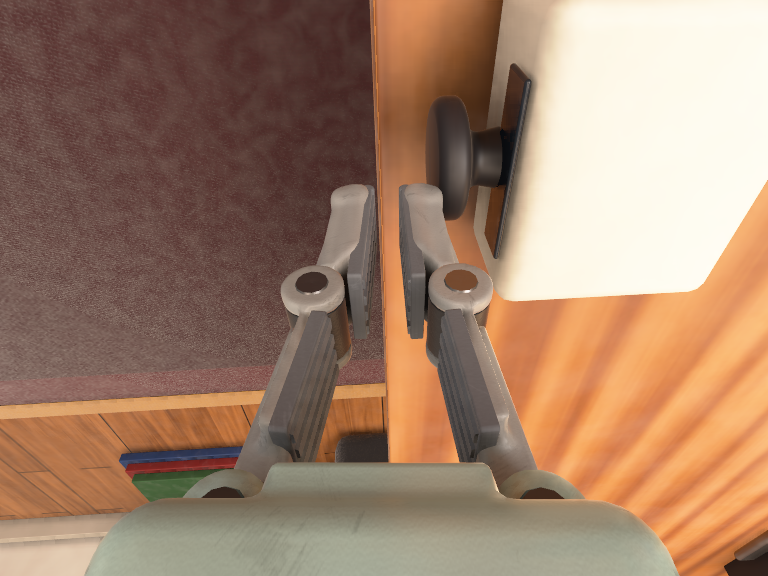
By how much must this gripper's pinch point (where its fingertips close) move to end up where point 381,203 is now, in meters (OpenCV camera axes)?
(-0.002, -0.023, 0.055)

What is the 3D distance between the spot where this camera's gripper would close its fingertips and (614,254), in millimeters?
77

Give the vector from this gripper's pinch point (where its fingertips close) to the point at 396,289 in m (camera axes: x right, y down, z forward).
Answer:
(0.005, 0.015, 0.088)

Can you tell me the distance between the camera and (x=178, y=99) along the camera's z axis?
0.862 meters

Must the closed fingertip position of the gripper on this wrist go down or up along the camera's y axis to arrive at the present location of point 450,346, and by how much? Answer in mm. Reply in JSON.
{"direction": "down", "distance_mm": 26}

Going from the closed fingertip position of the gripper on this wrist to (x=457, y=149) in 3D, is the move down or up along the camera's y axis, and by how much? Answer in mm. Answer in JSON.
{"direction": "up", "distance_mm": 26}

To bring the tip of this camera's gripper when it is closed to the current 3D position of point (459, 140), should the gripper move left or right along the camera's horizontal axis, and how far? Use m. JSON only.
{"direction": "right", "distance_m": 0.020}

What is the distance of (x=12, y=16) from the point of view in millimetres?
757

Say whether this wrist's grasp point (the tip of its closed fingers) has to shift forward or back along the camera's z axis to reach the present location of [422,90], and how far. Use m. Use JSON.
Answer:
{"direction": "forward", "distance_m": 0.023}

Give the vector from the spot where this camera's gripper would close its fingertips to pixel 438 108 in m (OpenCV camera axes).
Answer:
(0.015, -0.040, -0.003)

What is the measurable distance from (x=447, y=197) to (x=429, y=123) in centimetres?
3.0

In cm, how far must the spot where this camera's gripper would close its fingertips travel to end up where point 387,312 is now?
10.3

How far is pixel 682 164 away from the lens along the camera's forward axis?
126 mm

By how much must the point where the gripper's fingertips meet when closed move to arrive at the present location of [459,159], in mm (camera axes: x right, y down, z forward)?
(21, -23, -8)

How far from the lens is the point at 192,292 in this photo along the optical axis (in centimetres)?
120.0

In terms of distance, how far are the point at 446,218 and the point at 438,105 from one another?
3.5 centimetres

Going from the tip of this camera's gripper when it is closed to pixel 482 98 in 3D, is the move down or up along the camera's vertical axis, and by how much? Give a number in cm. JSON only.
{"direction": "up", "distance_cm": 5.6}

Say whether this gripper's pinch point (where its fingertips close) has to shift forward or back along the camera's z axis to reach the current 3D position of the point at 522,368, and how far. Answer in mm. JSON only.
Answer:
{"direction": "forward", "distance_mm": 139}

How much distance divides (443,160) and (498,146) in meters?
0.022

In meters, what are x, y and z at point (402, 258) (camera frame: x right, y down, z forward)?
(0.006, -0.009, 0.132)
